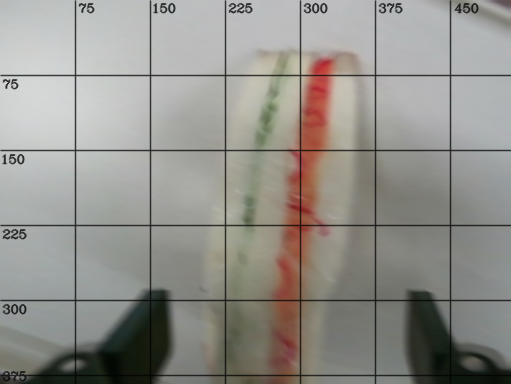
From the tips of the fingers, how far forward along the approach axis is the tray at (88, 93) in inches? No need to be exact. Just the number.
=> 3
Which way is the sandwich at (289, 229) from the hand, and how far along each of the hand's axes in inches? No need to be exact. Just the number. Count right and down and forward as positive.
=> (+0, -1, +0)
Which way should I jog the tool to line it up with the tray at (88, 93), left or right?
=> left
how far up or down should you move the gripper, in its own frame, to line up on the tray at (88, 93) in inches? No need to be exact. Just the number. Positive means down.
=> -3
